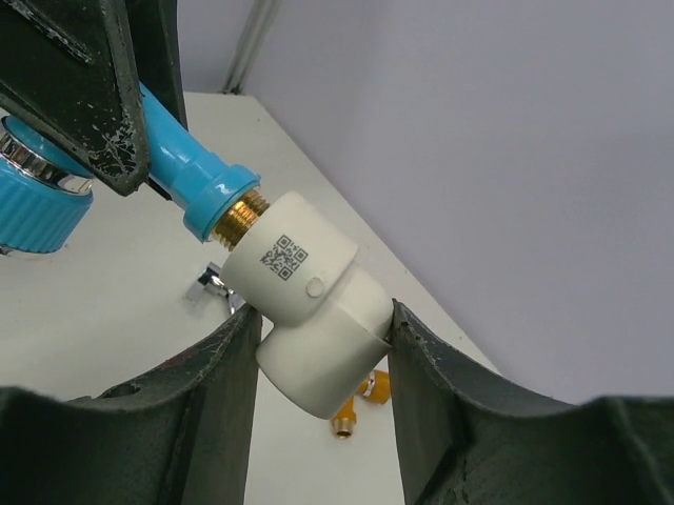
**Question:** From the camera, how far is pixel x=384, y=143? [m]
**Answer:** 0.730 m

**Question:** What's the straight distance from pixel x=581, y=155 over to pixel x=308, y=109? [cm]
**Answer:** 49.0 cm

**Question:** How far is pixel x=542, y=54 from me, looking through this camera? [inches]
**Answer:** 21.9 in

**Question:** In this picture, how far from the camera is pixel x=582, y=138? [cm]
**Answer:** 55.2 cm

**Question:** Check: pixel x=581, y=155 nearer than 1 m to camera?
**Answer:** Yes

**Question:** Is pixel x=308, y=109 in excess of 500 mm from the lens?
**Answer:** Yes

